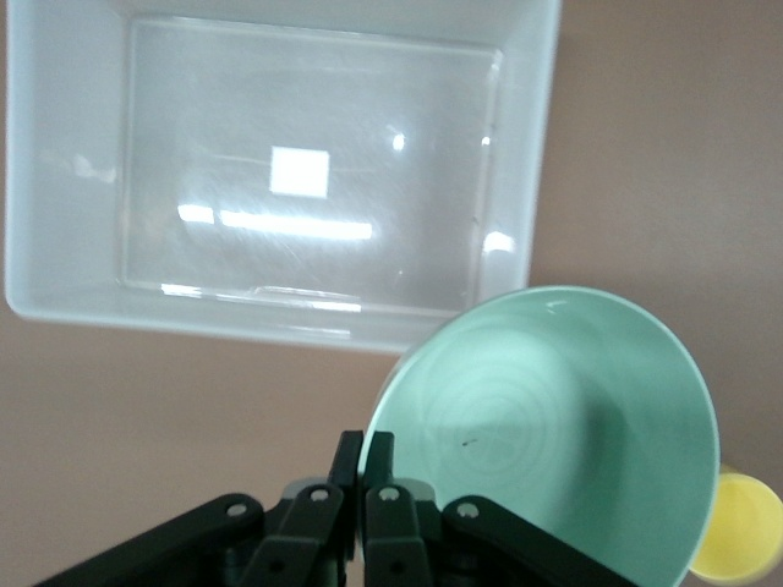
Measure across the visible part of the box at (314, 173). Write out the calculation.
True size ≈ 32.3 cm
Edges: (7, 171), (537, 176)
Size in pixels = √((537 - 7)² + (176 - 171)²) = 530 px
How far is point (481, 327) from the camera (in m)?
0.178
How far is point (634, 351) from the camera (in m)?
0.164
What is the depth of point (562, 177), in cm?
38.1
